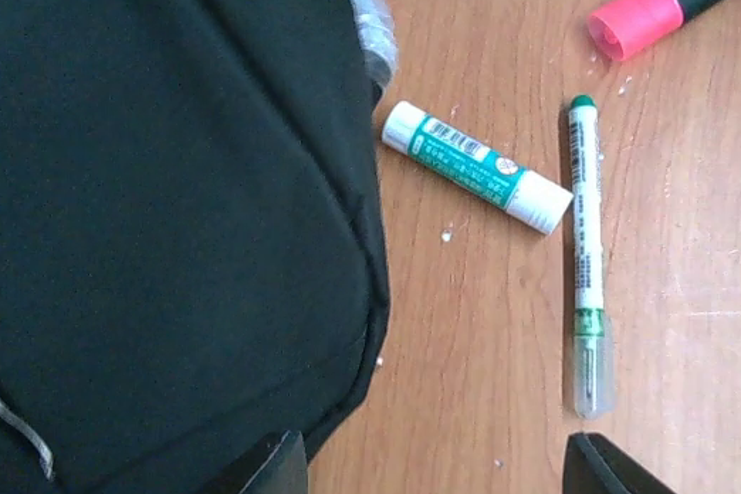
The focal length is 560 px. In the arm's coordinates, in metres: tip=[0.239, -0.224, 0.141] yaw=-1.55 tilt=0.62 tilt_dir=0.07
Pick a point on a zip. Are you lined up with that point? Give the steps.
Zip: at (48, 470)
Going straight down, the gripper lands at: (448, 413)
Gap right in the image ~ -0.105 m
Gap up in the image ~ -0.010 m
Image right, in the arm's axes = (cos(yaw), sin(yaw)) = (cos(-1.55), sin(-1.55)) = (0.021, -1.000)
Image up, in the arm's axes = (-sin(yaw), cos(yaw)) = (1.000, 0.021)
Move = gap right * image right + gap up * image up = -0.105 * (0.021, -1.000) + (-0.010) * (1.000, 0.021) = (-0.012, 0.105) m
Target = tip + move = (0.239, -0.224) + (-0.012, 0.105) = (0.227, -0.119) m
Distance to move = sqrt((-0.012)**2 + 0.105**2) = 0.106 m
Lined up (within 0.02 m)? 0.106 >= 0.02, so no
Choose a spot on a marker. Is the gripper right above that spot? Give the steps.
Marker: at (595, 385)
Going straight down, the gripper lands at: (448, 413)
Gap right in the image ~ 0.058 m
Gap up in the image ~ 0.011 m
Image right, in the arm's axes = (cos(yaw), sin(yaw)) = (cos(-1.55), sin(-1.55)) = (0.021, -1.000)
Image up, in the arm's axes = (-sin(yaw), cos(yaw)) = (1.000, 0.021)
Move = gap right * image right + gap up * image up = 0.058 * (0.021, -1.000) + 0.011 * (1.000, 0.021) = (0.012, -0.058) m
Target = tip + move = (0.239, -0.224) + (0.012, -0.058) = (0.251, -0.282) m
Distance to move = sqrt(0.012**2 + (-0.058)**2) = 0.059 m
Lined up (within 0.02 m)? 0.059 >= 0.02, so no
